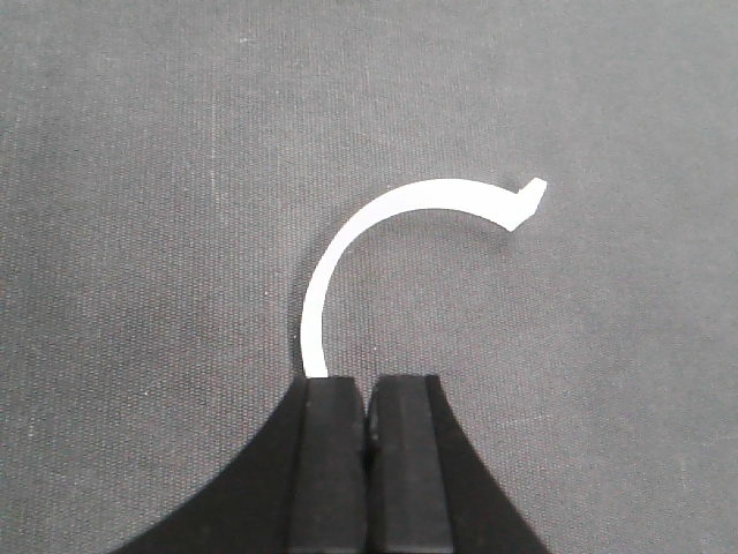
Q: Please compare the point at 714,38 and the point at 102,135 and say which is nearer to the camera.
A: the point at 102,135
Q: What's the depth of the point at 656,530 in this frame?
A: 30.0 centimeters
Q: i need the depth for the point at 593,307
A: 32.7 centimeters
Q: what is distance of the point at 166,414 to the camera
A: 26.3 centimeters
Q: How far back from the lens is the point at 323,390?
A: 10.1 centimeters
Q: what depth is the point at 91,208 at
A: 27.6 centimeters
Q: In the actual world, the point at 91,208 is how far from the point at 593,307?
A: 27.3 centimeters
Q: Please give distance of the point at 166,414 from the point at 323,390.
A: 18.8 centimeters
